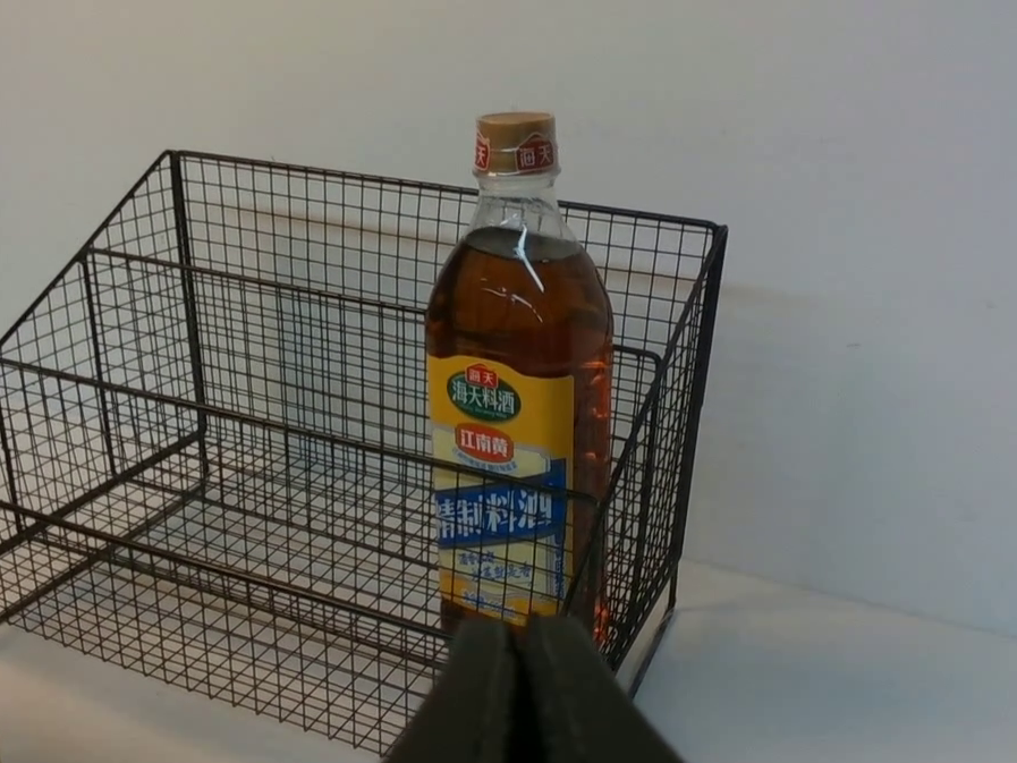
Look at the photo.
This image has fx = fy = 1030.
To sit at the horizontal centre of the frame, the rack near [160, 477] should move right.
Horizontal move in the image needed to bring the tan cap near [513, 134] to the rack near [160, 477]: left.
the rack near [160, 477] is the destination; in depth from the camera, the tan cap near [513, 134] goes farther
Considering only the image's vertical axis, the way the rack near [160, 477] lies from the tan cap near [513, 134] is down.
